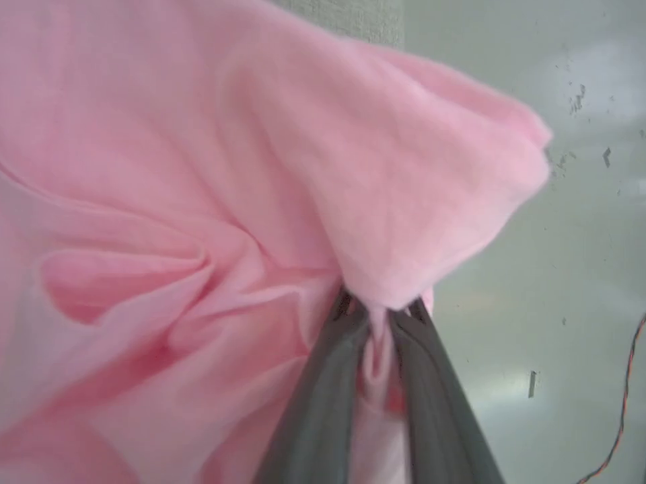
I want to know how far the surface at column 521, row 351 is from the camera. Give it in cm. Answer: Looks like 84.1 centimeters.
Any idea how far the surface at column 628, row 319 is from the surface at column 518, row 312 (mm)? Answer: Approximately 617 millimeters.
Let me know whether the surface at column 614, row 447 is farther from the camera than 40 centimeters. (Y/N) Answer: Y
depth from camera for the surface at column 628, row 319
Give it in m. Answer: 1.049 meters.
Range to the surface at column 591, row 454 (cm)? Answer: Estimated at 100.2 centimeters.
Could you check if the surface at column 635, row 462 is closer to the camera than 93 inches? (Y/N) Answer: Y
